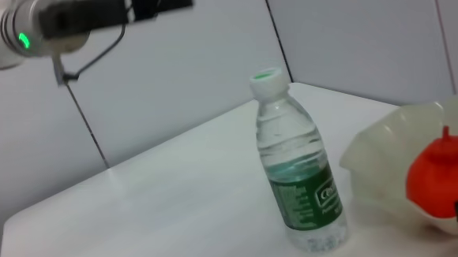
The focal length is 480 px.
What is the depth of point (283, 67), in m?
0.953
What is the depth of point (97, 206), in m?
0.741
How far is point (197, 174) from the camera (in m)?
0.719
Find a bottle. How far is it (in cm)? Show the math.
Location: (294, 157)
Opposite edges: (265, 71), (325, 251)
Apparent span = √((325 - 265)² + (251 - 71)²) = 190 px
Physical span ≈ 18.0 cm
Depth = focal length · physical span / apparent span = 480 · 18.0 / 190 = 45.5 cm
